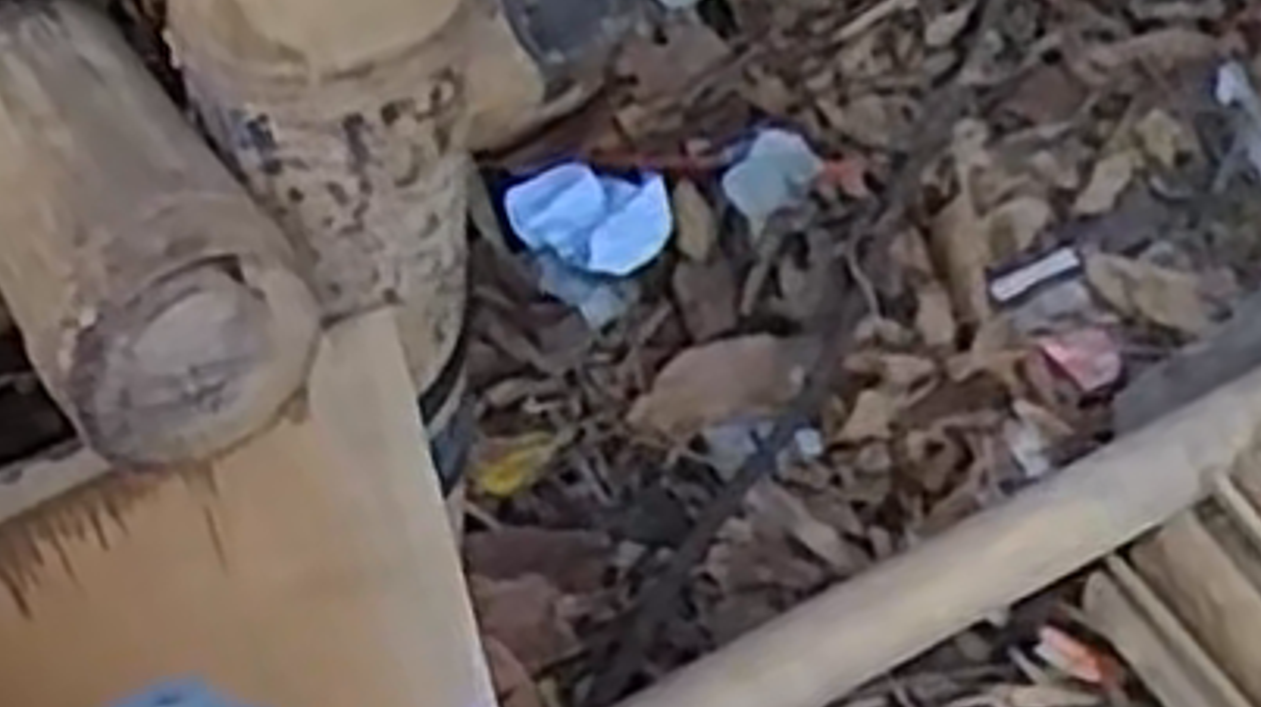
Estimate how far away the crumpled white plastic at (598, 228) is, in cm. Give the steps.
Opposite edges: (503, 207), (673, 232)
Real size ≈ 11.1 cm
Size in the image = √((673 − 503)² + (232 − 207)²) = 172 px
Focal length ≈ 2020 px
Distance from the camera = focal length × real size / size in the image = 2020 × 11.1 / 172 = 130.4 cm
